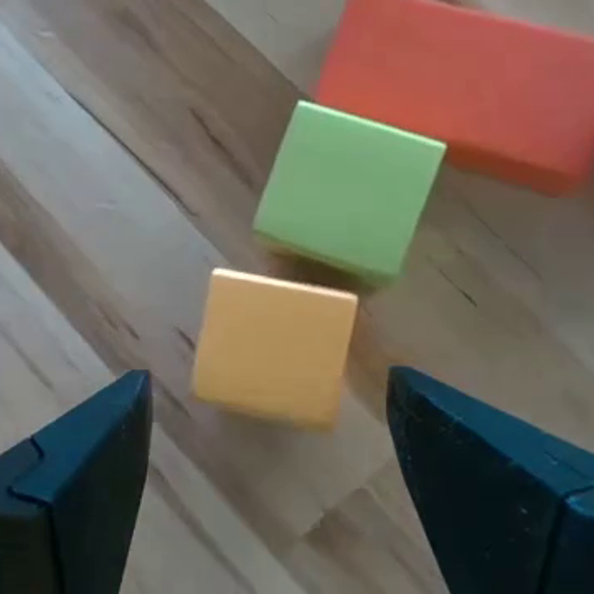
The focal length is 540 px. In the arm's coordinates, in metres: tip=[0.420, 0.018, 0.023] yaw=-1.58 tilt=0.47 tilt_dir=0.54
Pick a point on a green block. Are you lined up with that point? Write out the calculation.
Green block: at (355, 167)
Spot straight below the gripper: (278, 386)
Error right in the picture ≈ 0.016 m
Error up in the picture ≈ 0.044 m
Picture right, in the arm's axes = (cos(yaw), sin(yaw)) = (cos(-1.58), sin(-1.58)) = (-0.009, -1.000)
Picture up, in the arm's axes = (-sin(yaw), cos(yaw)) = (1.000, -0.009)
Move = error right * picture right + error up * picture up = 0.016 * (-0.009, -1.000) + 0.044 * (1.000, -0.009) = (0.044, -0.016) m
New position = tip + move = (0.420, 0.018) + (0.044, -0.016) = (0.464, 0.002) m
Distance to move = sqrt(0.044^2 + (-0.016)^2) = 0.047 m
Lined up (within 0.02 m)? 0.047 >= 0.02, so no
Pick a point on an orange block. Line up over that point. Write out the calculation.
Orange block: at (484, 81)
Spot straight below the gripper: (278, 386)
Error right in the picture ≈ 0.043 m
Error up in the picture ≈ 0.065 m
Picture right, in the arm's axes = (cos(yaw), sin(yaw)) = (cos(-1.58), sin(-1.58)) = (-0.009, -1.000)
Picture up, in the arm's axes = (-sin(yaw), cos(yaw)) = (1.000, -0.009)
Move = error right * picture right + error up * picture up = 0.043 * (-0.009, -1.000) + 0.065 * (1.000, -0.009) = (0.065, -0.044) m
New position = tip + move = (0.420, 0.018) + (0.065, -0.044) = (0.485, -0.026) m
Distance to move = sqrt(0.065^2 + (-0.044)^2) = 0.078 m
Already lined up (within 0.02 m)? 0.078 >= 0.02, so no
